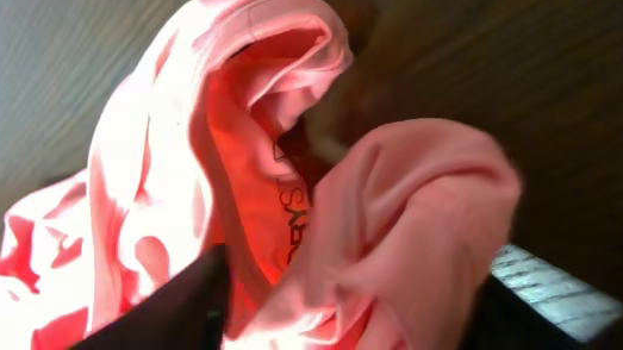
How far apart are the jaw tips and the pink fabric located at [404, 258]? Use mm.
It's 26 millimetres.
